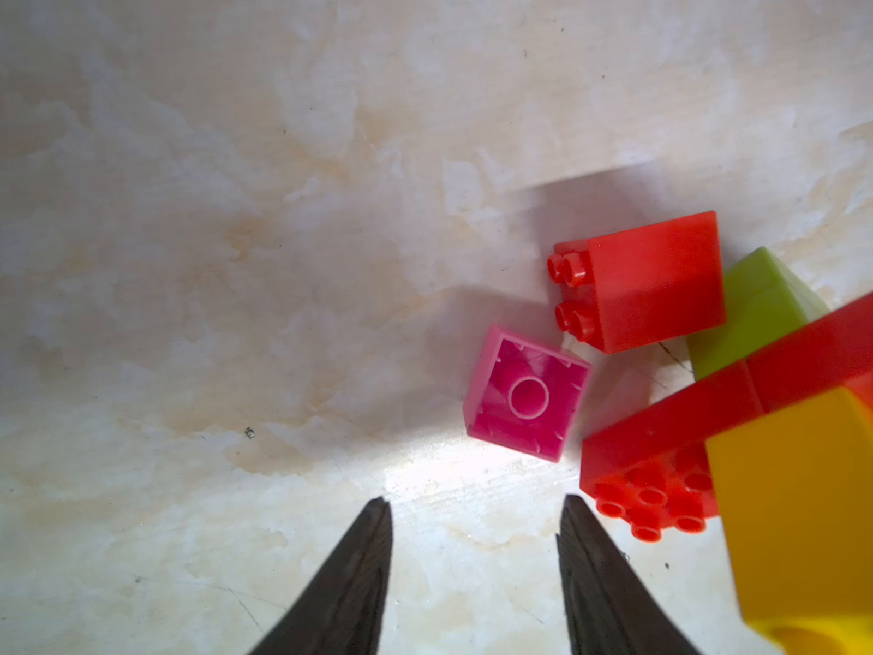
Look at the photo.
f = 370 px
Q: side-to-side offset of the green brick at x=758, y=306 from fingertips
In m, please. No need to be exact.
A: right 0.09 metres
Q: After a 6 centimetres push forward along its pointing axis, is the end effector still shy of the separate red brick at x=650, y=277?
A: no
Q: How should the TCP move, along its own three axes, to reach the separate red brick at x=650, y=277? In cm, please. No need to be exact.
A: right 5 centimetres, up 5 centimetres and forward 4 centimetres
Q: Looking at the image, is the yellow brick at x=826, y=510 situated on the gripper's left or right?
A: right
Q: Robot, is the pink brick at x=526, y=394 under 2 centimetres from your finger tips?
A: no
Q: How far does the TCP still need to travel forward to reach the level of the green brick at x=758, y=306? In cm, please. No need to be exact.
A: approx. 4 centimetres
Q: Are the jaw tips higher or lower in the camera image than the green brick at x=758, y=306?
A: lower
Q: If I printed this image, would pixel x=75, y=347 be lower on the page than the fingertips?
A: no
